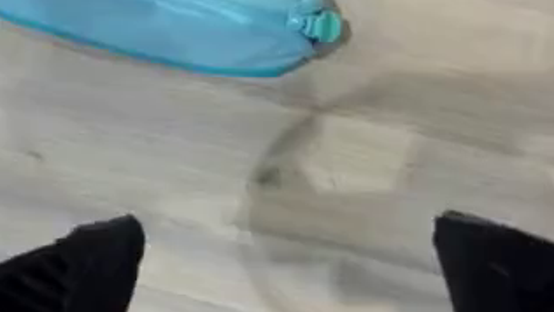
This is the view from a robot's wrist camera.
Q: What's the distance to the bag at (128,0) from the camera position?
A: roughly 13.7 in
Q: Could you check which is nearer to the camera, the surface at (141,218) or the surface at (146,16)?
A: the surface at (146,16)
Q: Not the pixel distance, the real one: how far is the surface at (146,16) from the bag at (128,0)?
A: roughly 0.5 in
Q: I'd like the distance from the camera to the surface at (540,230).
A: roughly 16.3 in
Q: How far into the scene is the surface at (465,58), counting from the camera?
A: roughly 16.2 in
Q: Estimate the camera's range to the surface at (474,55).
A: roughly 16.1 in
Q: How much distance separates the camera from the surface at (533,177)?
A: roughly 16.2 in
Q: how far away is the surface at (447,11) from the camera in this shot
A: roughly 16.1 in
